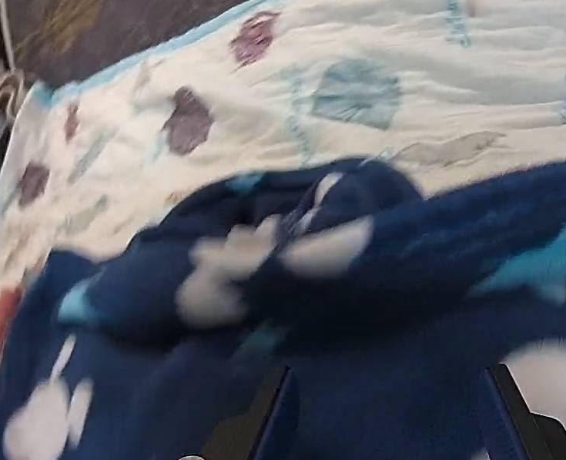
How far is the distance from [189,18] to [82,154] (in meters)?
0.318

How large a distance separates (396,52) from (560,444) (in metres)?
0.475

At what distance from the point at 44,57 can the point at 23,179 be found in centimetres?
34.6

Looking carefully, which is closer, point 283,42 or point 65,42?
point 283,42

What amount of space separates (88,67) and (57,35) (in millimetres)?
201

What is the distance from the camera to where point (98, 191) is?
724 millimetres

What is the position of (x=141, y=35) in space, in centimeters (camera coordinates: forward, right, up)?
(88.7, -30.4, 39.0)

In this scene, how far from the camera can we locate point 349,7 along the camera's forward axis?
20.84 inches

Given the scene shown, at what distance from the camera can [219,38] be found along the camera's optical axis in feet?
2.232

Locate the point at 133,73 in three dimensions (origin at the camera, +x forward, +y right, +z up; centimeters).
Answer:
(83.0, -28.9, 28.8)

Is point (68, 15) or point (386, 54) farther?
point (68, 15)

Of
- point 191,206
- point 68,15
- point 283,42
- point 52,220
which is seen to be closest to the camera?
point 191,206

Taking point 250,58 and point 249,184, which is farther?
point 250,58

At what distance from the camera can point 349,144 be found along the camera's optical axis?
18.28 inches

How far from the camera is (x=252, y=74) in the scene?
0.592 meters

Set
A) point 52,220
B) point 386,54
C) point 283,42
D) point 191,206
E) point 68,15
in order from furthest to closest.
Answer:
point 68,15
point 52,220
point 283,42
point 386,54
point 191,206

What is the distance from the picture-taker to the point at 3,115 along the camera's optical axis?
1.009 metres

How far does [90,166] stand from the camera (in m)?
0.793

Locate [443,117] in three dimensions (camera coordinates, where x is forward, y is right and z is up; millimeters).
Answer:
(437, 153, 112)

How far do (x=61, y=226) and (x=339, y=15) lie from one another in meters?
0.531

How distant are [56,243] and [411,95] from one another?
56.2 centimetres

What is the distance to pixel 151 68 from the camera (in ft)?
2.520

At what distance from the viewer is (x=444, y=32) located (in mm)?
455
